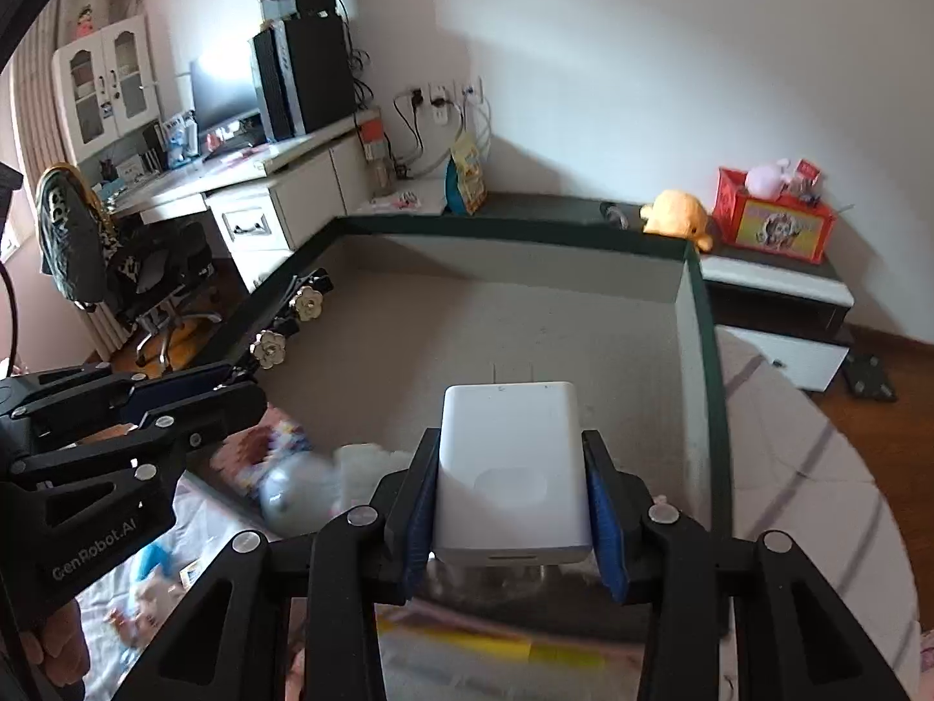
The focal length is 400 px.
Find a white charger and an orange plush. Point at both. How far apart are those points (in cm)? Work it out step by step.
White charger: pixel (511, 472), depth ≈ 9.7 cm
Orange plush: pixel (676, 213), depth ≈ 86.8 cm
Difference in the image plane ≈ 53.2 cm
Depth difference = 86.8 − 9.7 = 77.1 cm
Straight-line distance = √(difference in the image plane² + depth difference²) = √(53.2² + 77.1²) = 93.7 cm
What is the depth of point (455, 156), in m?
1.014
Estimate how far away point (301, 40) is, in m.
0.740
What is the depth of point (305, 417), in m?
0.214
